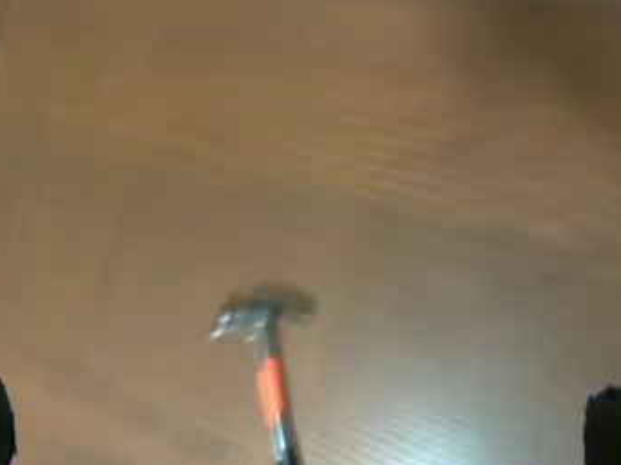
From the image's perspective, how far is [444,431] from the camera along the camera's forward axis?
37.1cm

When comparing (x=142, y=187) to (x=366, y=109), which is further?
(x=142, y=187)

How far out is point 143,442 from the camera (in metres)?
0.438

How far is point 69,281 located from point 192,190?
131 mm

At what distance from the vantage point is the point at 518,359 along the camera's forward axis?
0.361m

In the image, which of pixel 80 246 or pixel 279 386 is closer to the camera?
pixel 279 386

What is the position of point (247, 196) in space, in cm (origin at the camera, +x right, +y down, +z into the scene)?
(-4.6, -2.7, 42.8)

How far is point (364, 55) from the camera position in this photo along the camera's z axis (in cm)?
40.8

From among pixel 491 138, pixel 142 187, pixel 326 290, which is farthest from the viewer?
pixel 142 187

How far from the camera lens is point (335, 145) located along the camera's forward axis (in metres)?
0.410

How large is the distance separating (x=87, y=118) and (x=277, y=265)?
211mm

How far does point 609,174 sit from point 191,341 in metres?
0.300

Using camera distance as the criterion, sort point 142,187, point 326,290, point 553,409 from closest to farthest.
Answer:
point 553,409
point 326,290
point 142,187

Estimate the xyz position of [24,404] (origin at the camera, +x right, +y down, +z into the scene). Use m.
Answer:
(-0.232, 0.139, 0.476)

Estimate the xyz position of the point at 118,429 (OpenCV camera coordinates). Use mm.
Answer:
(-145, 148, 445)

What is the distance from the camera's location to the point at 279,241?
41.7 cm

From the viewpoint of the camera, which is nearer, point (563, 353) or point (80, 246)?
point (563, 353)

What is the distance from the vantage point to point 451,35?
39.0 cm

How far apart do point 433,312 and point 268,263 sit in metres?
0.118

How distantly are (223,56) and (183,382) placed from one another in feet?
0.806

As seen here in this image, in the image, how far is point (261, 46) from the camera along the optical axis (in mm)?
435

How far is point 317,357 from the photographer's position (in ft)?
1.314

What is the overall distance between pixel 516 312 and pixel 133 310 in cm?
27.6
